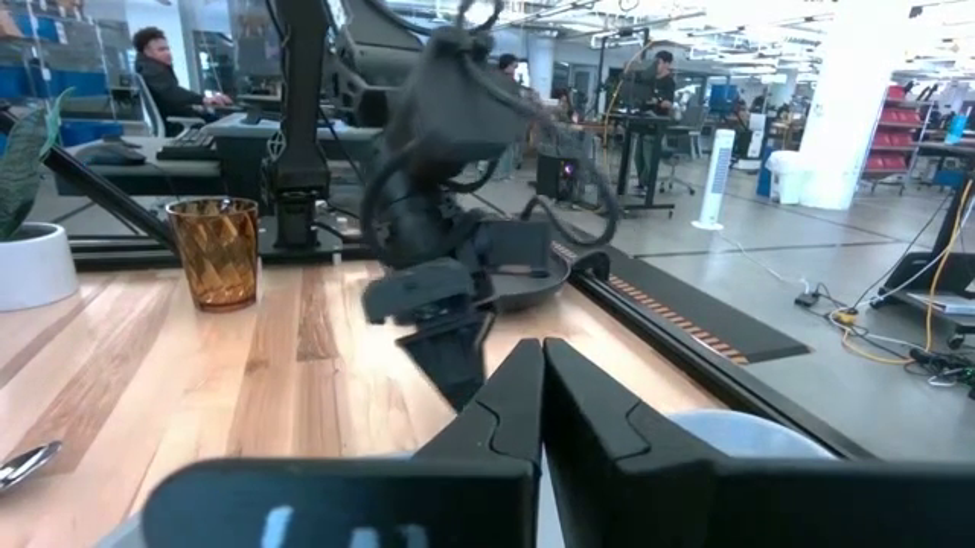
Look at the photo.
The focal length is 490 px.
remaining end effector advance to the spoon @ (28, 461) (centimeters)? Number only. 14.6
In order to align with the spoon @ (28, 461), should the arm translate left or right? left
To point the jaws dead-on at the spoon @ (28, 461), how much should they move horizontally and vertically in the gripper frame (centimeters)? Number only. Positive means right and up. (-29.8, -15.7)
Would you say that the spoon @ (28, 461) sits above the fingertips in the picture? no
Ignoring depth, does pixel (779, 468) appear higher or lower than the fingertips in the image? lower
